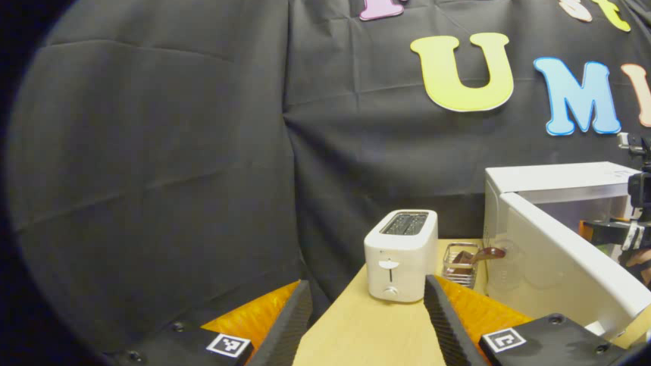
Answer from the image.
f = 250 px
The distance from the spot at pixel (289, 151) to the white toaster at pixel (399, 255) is 58.2 centimetres.
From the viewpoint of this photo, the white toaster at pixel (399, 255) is 42.3 centimetres away.
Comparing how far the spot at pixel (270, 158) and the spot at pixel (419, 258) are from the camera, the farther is the spot at pixel (270, 158).
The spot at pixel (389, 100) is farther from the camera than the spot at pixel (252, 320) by 62.8 centimetres.
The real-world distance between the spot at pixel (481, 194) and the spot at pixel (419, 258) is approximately 39.5 centimetres.
